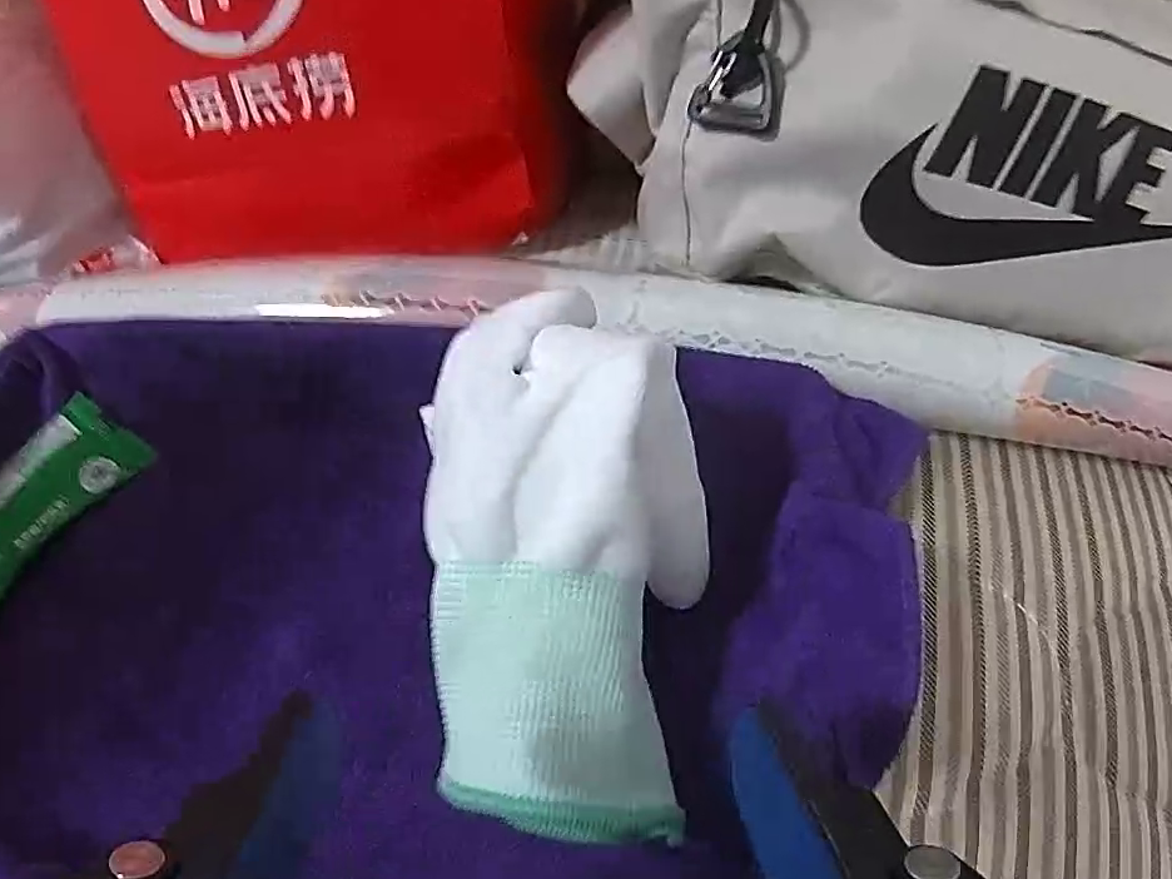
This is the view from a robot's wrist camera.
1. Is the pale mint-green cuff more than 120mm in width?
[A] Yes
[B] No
[B]
